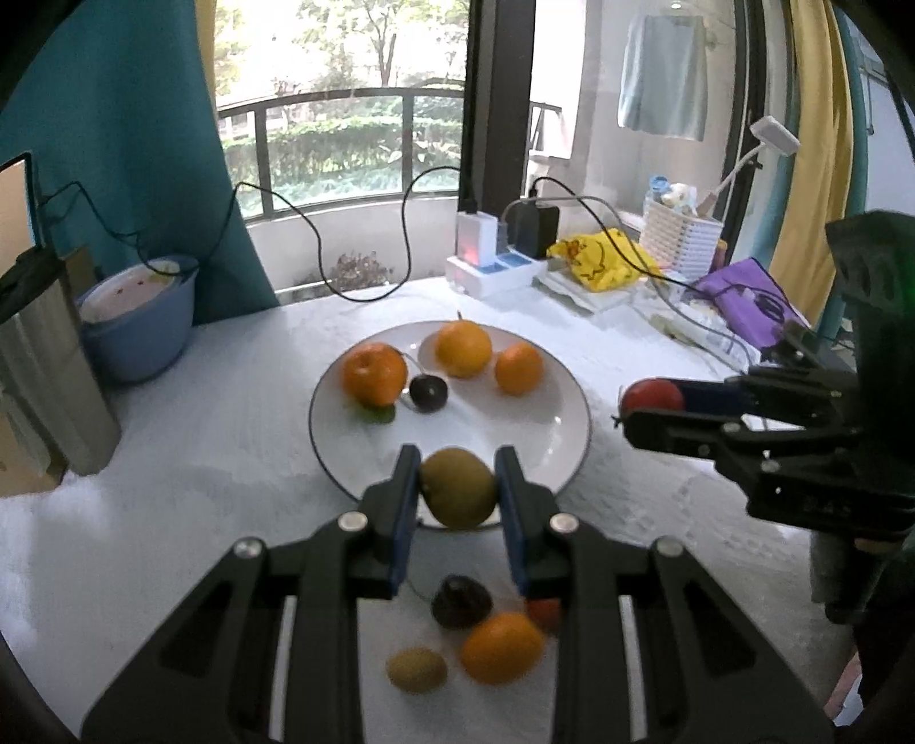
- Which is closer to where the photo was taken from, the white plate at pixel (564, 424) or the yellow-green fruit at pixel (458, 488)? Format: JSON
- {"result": "yellow-green fruit"}
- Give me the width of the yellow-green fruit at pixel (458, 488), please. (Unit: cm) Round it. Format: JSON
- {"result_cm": 2}
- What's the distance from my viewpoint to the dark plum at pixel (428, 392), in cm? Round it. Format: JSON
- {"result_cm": 22}
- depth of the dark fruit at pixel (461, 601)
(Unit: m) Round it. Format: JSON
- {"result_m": 0.13}
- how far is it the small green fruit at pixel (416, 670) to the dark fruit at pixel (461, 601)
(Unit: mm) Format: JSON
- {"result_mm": 38}
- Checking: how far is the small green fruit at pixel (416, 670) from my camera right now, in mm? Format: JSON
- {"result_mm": 103}
